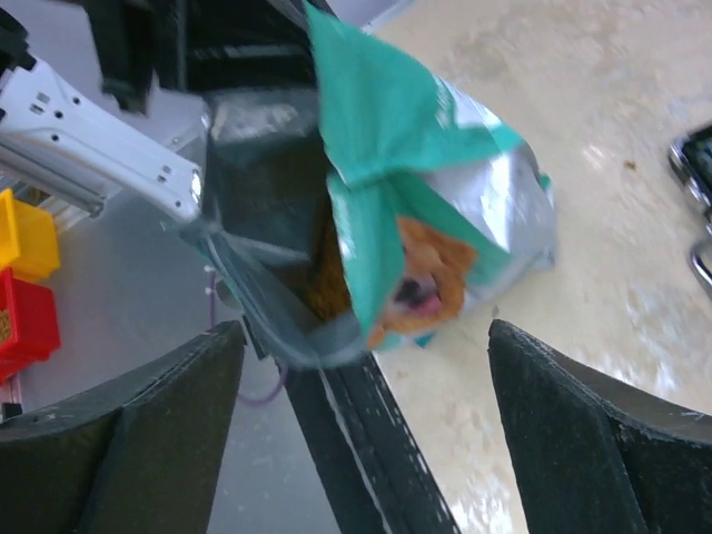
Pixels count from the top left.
Measured in 3D, the distance from the surface at (41,355) to the surface at (661,150) is 0.85 meters.
Seen from the camera, the surface at (41,355) lies at a depth of 0.71 meters.
From the lens, the surface at (704,159) is about 0.44 meters away.
The camera is separated from the surface at (674,27) by 0.53 meters.
